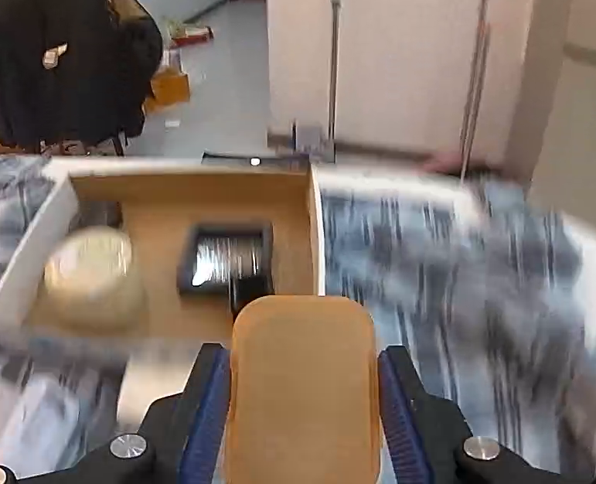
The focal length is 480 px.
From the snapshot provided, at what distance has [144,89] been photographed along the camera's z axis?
1534mm

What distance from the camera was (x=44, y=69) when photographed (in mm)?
1330

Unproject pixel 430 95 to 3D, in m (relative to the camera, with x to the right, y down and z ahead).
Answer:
(0.484, -0.532, 1.627)

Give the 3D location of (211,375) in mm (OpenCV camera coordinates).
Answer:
(-19, 29, 100)

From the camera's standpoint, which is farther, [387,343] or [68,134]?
[68,134]

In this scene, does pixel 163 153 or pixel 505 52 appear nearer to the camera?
pixel 505 52

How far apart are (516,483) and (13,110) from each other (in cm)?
174.5

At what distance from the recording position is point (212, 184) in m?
0.419

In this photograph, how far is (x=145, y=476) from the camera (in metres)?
0.069

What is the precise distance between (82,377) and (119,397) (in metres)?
0.044

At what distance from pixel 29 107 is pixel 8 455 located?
1.521 meters

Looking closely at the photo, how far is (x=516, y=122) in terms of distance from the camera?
150.6 cm

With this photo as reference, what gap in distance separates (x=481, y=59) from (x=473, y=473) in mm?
1443

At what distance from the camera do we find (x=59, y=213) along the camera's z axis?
1.287ft

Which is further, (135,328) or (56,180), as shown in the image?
(56,180)

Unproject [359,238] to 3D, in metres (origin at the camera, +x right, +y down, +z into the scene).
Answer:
(0.052, -0.003, 0.402)

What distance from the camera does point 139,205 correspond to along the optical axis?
431 millimetres

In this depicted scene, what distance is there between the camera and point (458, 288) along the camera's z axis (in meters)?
0.322

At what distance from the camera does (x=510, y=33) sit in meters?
1.399

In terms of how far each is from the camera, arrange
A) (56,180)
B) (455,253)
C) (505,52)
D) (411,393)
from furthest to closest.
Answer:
(505,52)
(56,180)
(455,253)
(411,393)

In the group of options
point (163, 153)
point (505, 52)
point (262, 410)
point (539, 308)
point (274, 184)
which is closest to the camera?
point (262, 410)

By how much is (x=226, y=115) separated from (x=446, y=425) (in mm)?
2242
